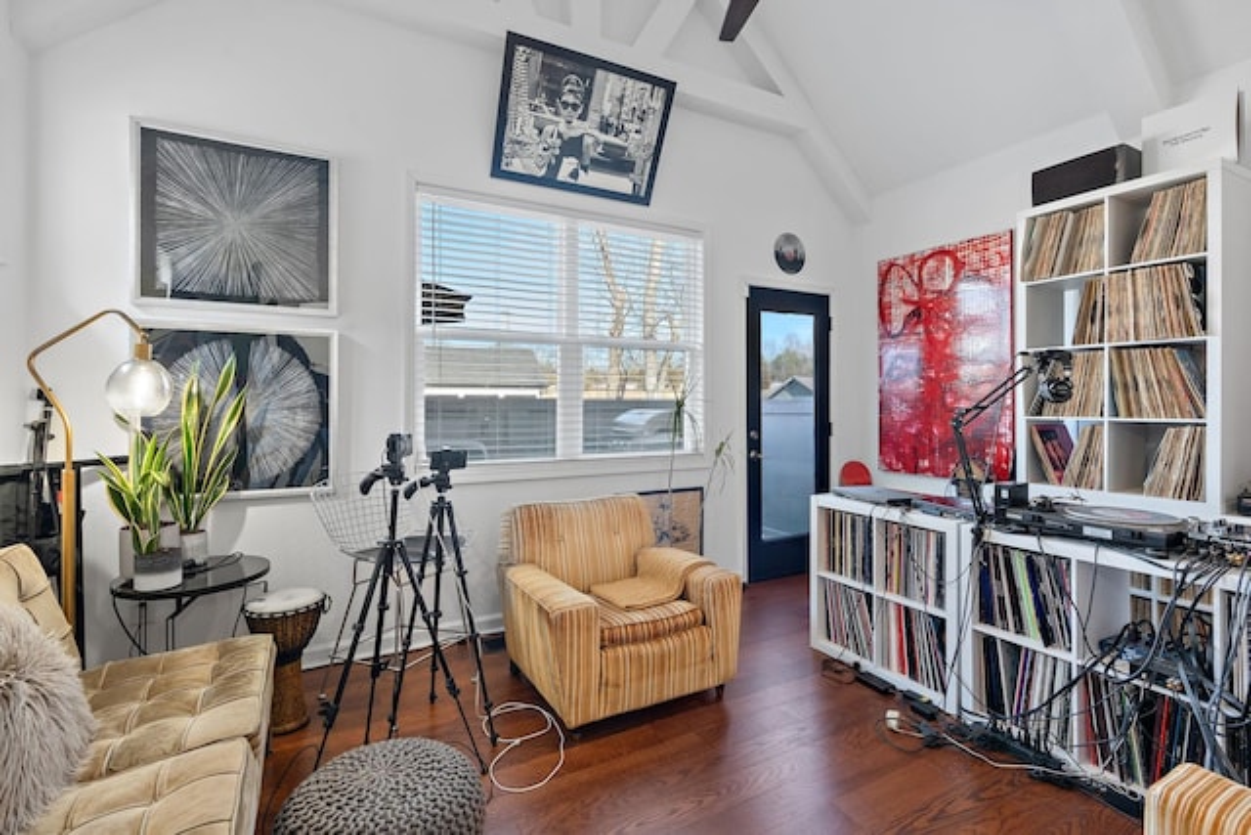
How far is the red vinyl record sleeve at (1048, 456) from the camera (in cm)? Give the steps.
Edge pixels: (1040, 422), (1061, 483)
Real span: about 33.1 cm
Span in pixels = sqrt((1061 - 1040)^2 + (483 - 422)^2) = 65 px
Focal length: about 600 px
Depth = focal length * real span / span in pixels = 600 * 33.1 / 65 = 305.5 cm
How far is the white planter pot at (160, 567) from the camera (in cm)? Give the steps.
Edge pixels: (133, 569), (182, 569)
Real span: about 18.9 cm
Span in pixels = 182 - 133 = 49 px
Depth = focal length * real span / span in pixels = 600 * 18.9 / 49 = 231.4 cm
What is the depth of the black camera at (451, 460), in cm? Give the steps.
Edge pixels: (429, 460), (468, 459)
Real span: about 14.2 cm
Span in pixels = sqrt((468 - 429)^2 + (460 - 459)^2) = 39 px
Depth = focal length * real span / span in pixels = 600 * 14.2 / 39 = 218.5 cm
